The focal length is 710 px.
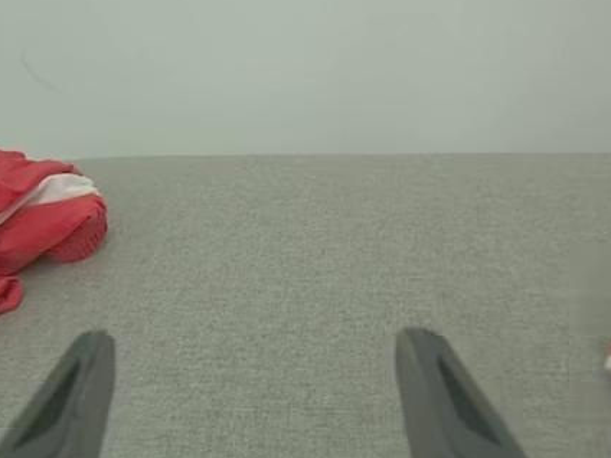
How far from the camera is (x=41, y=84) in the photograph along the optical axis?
0.64 m

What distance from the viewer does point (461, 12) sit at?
586 millimetres

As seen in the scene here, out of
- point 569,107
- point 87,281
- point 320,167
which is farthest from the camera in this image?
point 569,107

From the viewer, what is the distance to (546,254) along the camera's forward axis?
323mm

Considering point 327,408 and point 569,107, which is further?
point 569,107

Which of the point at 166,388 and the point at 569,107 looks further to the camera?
the point at 569,107

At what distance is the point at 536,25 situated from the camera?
58.6cm

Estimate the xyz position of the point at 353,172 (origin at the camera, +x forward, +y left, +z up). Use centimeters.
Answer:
(42.9, -2.7, 3.2)

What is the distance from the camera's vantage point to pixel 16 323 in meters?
0.30

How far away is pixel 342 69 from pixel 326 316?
364 mm

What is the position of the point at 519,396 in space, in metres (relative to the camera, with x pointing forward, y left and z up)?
(0.242, -0.073, -0.058)

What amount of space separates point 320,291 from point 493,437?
21.7 centimetres

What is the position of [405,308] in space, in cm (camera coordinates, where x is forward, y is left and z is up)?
(28.8, -4.0, -3.3)

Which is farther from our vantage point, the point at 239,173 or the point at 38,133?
the point at 38,133

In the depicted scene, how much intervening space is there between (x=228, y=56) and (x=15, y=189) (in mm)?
322

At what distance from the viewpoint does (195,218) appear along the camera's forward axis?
0.39 metres

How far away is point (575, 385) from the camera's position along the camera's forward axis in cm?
24.6

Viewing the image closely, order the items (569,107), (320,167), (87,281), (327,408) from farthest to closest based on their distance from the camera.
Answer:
(569,107) > (320,167) > (87,281) > (327,408)

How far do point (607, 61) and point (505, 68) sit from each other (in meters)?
0.08

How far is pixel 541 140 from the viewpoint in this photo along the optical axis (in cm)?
62.1

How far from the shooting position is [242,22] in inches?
23.74

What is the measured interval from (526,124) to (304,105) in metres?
0.18

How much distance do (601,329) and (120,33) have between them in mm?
482
